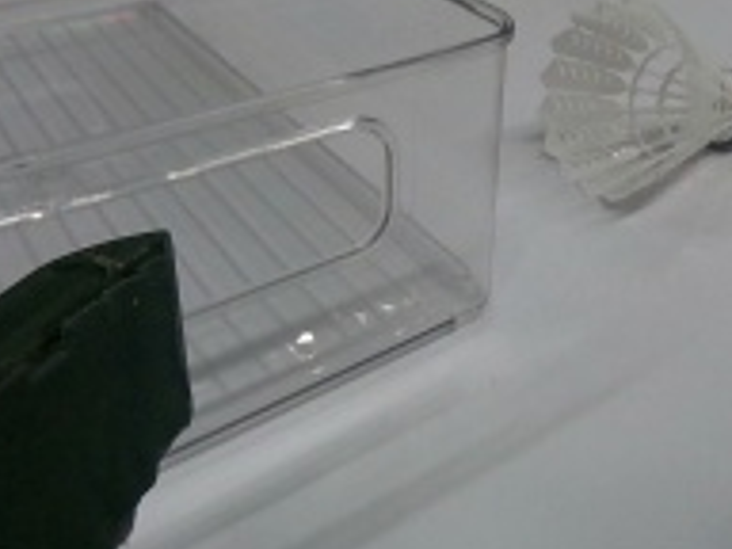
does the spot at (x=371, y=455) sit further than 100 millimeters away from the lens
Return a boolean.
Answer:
True
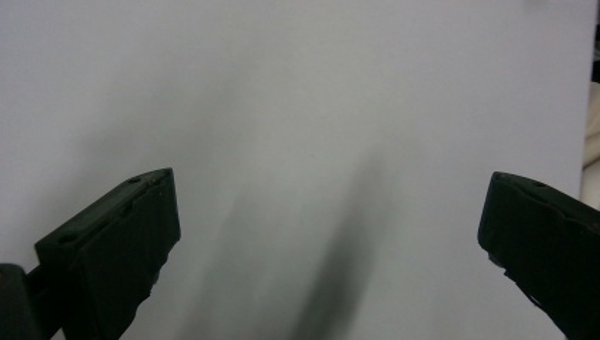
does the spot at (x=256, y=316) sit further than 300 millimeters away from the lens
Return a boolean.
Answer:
False
